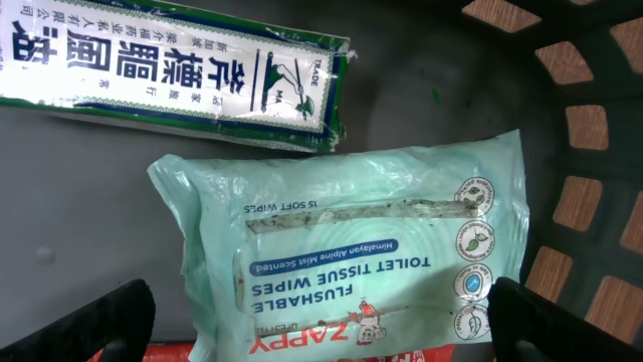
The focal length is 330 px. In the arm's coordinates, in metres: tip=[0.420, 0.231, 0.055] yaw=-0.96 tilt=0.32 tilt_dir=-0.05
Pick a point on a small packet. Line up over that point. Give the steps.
Small packet: at (352, 247)
Going straight down, the gripper lands at: (314, 281)
Error right in the image: about 0.012 m
Error up in the image: about 0.010 m
Image right, in the arm's axes = (cos(yaw), sin(yaw)) = (cos(-0.96), sin(-0.96)) = (0.574, -0.819)
Image up, in the arm's axes = (-sin(yaw), cos(yaw)) = (0.819, 0.574)
Move = error right * image right + error up * image up = 0.012 * (0.574, -0.819) + 0.010 * (0.819, 0.574) = (0.015, -0.004) m
New position = tip + move = (0.420, 0.231) + (0.015, -0.004) = (0.435, 0.227) m
Distance to move = sqrt(0.015^2 + (-0.004)^2) = 0.016 m
Lined up already (within 0.02 m)? 0.016 < 0.02, so yes
